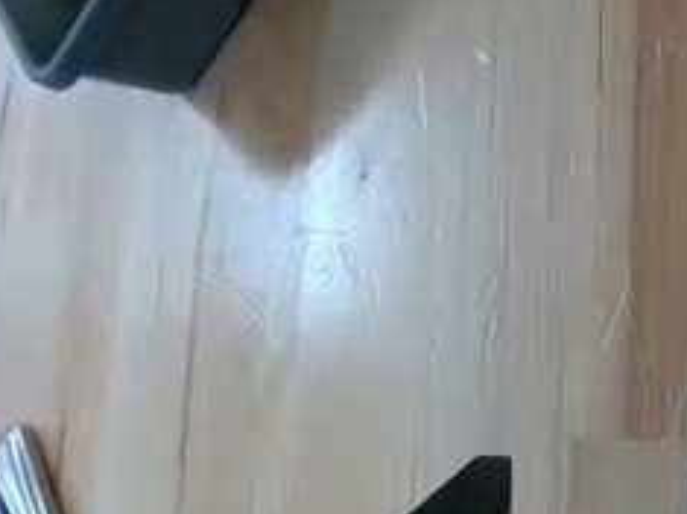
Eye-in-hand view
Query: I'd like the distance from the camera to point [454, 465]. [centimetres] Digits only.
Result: 22
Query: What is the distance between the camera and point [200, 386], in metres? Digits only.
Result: 0.29
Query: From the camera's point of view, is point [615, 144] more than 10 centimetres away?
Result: Yes
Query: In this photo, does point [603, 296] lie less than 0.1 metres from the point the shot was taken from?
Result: No
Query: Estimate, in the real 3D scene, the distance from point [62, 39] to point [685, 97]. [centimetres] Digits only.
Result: 20
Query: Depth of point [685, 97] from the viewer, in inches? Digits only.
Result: 8
